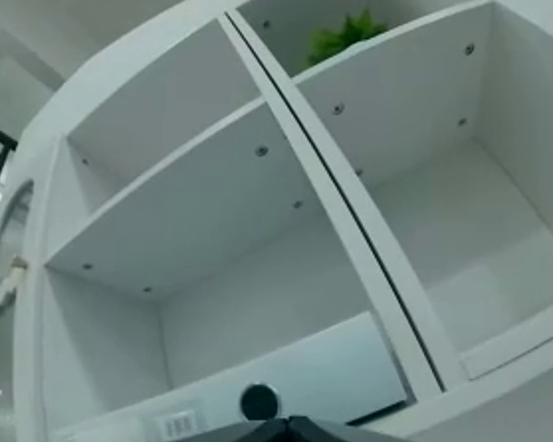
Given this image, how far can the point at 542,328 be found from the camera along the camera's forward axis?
0.439ft

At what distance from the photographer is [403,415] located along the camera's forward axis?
142 mm

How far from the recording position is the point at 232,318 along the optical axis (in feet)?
1.600

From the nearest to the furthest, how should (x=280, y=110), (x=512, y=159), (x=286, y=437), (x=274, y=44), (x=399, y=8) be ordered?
(x=286, y=437), (x=280, y=110), (x=512, y=159), (x=399, y=8), (x=274, y=44)

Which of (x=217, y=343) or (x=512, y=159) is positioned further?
(x=217, y=343)

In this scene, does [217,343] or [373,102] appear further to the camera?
[217,343]

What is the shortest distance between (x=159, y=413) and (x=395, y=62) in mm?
417

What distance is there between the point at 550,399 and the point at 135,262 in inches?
24.54

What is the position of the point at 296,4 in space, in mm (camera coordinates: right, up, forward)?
(33, 406, 515)

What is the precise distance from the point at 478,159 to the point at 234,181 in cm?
38.5

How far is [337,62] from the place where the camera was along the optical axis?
307mm

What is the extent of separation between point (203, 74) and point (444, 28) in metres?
0.446

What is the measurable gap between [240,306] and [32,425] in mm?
348

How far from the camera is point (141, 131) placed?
0.631m

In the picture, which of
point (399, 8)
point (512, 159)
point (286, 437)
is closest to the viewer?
point (286, 437)

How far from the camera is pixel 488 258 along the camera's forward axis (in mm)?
360

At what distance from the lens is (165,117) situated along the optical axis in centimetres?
62.8

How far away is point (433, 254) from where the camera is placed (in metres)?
0.397

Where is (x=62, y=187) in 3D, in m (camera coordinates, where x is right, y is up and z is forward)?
(-0.400, 0.075, 0.506)

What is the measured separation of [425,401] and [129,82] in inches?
26.39

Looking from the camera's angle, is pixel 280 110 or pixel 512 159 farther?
pixel 512 159

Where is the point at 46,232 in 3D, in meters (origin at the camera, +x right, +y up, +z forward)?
(-0.371, -0.007, 0.422)

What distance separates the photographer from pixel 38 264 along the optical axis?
1.245 feet
